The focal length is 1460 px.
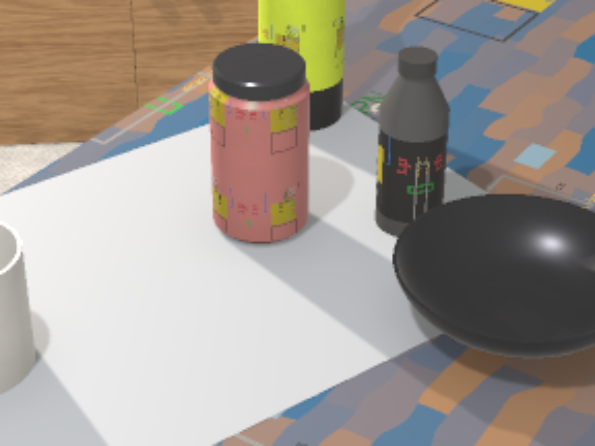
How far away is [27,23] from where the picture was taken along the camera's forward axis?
2450 millimetres

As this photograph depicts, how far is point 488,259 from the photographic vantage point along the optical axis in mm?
1125

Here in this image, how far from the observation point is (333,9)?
125.4 cm

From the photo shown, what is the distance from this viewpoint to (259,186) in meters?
1.12

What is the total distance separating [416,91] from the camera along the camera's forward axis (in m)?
1.10

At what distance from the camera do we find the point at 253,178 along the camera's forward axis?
1118mm

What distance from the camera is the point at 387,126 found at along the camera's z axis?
1121mm

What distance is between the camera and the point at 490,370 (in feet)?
3.37
